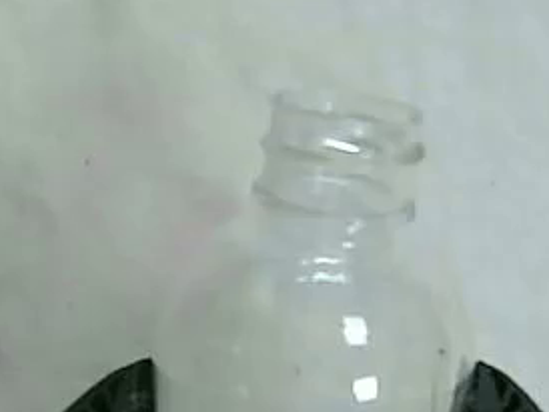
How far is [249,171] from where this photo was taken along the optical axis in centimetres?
16.8

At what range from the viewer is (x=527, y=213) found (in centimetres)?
17.0

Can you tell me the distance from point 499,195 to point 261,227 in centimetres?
4.6

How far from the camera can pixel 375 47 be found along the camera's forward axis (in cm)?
17.2

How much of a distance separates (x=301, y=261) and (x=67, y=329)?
44mm

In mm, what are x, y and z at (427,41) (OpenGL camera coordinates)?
(29, 31, -172)

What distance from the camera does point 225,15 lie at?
171 mm

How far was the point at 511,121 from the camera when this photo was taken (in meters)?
0.171

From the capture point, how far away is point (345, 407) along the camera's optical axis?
15.5 cm

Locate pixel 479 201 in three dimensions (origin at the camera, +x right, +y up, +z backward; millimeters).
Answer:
(39, 1, -170)

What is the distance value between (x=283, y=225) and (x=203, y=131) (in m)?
0.023

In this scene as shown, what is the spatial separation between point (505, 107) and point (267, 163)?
1.83 inches

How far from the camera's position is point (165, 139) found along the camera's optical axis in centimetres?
16.8

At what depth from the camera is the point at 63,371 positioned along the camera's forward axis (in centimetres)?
16.3

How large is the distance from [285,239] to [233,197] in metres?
0.013

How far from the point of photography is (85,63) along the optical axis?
169 millimetres

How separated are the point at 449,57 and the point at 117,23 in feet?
0.202

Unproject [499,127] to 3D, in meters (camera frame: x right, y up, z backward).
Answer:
(0.043, 0.015, -0.171)
